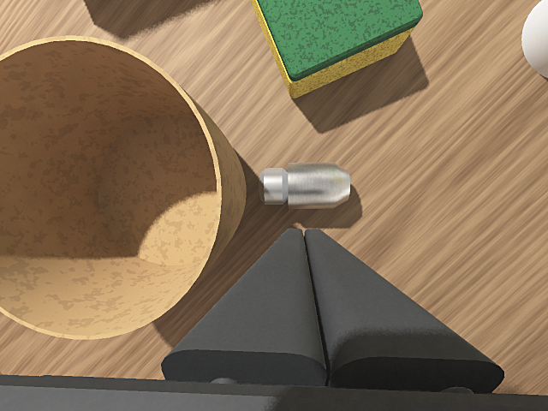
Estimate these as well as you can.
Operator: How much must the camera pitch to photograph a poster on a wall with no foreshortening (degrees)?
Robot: 85
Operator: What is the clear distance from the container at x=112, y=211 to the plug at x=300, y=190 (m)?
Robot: 0.007
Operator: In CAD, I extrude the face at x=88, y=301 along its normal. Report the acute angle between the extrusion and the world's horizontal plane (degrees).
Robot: 2
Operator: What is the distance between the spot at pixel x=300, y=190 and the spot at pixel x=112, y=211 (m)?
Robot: 0.105
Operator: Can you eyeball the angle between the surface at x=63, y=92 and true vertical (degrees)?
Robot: 3
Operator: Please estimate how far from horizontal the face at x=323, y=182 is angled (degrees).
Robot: 6
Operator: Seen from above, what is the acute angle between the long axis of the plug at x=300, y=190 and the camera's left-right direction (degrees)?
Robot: 1
